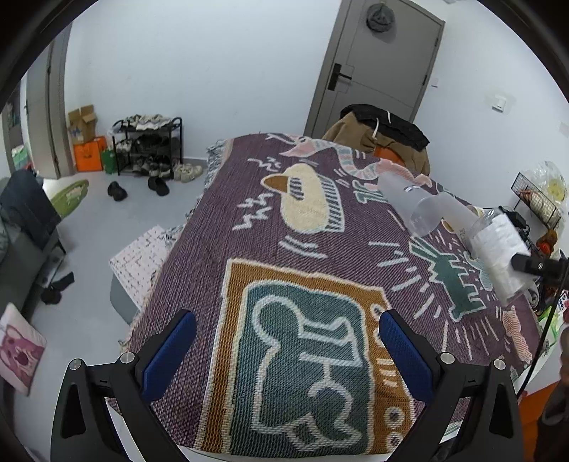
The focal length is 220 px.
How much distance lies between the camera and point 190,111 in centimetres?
143.0

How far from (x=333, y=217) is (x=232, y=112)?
5.341ft

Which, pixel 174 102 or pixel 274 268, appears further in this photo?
pixel 174 102

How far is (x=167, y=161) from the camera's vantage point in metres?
1.546

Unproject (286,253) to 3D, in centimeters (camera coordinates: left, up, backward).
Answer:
(0.0, -0.8, -25.8)

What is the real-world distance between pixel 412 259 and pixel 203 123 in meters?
1.837

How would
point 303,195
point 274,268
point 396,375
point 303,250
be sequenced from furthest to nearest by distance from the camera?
point 303,195 → point 303,250 → point 274,268 → point 396,375

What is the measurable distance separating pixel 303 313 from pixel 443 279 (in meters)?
0.256

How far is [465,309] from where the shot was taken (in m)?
0.253

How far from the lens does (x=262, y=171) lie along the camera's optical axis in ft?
1.297

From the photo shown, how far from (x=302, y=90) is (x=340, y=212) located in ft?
5.046

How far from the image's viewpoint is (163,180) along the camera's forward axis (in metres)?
1.563

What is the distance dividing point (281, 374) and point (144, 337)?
0.124m

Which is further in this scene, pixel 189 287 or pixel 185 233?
pixel 185 233

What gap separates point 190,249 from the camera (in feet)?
0.751

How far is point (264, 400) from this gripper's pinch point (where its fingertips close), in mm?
87

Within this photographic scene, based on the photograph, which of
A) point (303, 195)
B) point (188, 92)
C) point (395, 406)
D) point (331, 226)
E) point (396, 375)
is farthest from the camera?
point (188, 92)

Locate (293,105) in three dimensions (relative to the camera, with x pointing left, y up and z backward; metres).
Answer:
(-0.053, 1.115, -1.460)

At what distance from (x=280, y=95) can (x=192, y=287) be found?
1709mm

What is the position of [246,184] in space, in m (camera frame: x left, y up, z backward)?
(0.065, 0.104, -0.349)

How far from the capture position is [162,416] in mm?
108

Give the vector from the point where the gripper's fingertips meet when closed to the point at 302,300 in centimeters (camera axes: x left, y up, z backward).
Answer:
(-1.6, -1.9, -8.4)

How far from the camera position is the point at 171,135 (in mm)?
1470

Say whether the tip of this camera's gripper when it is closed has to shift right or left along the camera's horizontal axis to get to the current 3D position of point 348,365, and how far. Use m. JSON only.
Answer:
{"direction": "right", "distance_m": 0.056}

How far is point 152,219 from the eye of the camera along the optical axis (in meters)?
1.266

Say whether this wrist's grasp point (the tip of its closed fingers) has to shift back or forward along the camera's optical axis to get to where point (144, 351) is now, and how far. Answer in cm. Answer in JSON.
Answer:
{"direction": "back", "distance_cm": 6.4}

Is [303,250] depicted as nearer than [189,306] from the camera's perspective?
No
